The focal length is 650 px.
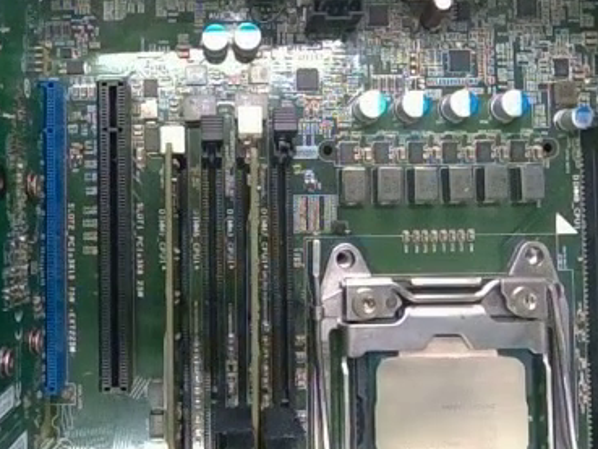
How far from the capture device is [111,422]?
18.8 cm

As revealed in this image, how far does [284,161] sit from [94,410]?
0.093 metres

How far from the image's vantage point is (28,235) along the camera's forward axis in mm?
158

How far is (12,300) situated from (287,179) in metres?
0.084

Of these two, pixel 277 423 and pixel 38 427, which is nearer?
pixel 277 423

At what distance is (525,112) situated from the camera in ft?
0.660

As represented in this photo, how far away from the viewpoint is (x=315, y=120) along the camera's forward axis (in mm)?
194

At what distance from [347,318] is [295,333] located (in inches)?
0.62

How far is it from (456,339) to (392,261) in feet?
0.092

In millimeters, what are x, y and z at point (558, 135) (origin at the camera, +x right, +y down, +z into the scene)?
(77, -27, 203)

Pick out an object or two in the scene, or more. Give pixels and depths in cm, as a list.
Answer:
- processor (461, 417): 19.3 cm

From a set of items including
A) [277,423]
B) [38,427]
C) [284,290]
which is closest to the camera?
[277,423]

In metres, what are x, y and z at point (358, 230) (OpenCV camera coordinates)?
(0.017, 0.002, 0.195)

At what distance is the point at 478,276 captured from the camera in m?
0.200

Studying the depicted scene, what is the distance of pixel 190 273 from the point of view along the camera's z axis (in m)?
0.189

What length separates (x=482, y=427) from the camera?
19.4cm

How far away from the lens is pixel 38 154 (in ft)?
0.551

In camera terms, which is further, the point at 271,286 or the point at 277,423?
the point at 271,286
